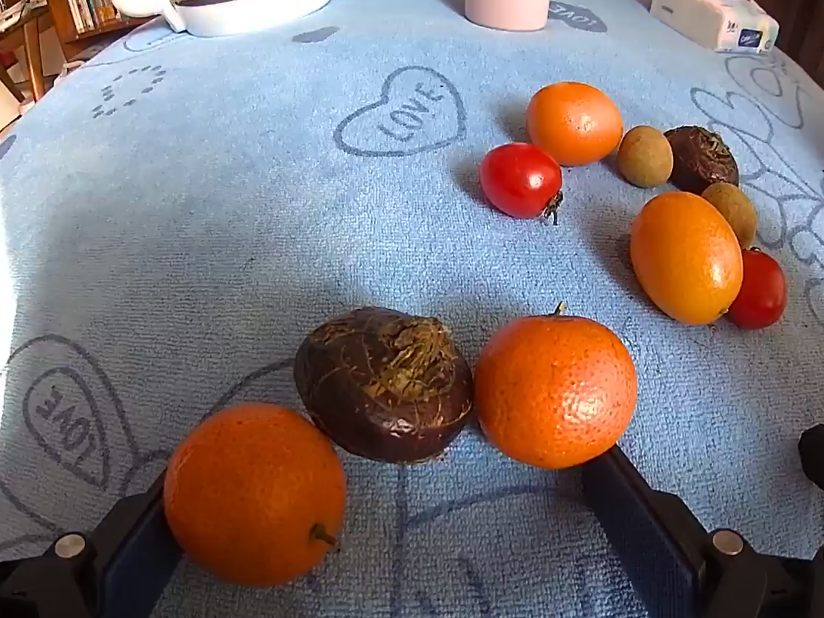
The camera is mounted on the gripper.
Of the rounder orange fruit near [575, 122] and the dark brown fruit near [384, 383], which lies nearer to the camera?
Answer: The dark brown fruit
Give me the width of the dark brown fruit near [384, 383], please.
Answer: 4.1 cm
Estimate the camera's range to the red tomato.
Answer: 11.7 cm
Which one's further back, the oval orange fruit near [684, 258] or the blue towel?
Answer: The blue towel
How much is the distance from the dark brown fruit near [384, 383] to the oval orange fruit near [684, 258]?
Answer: 9.5 cm
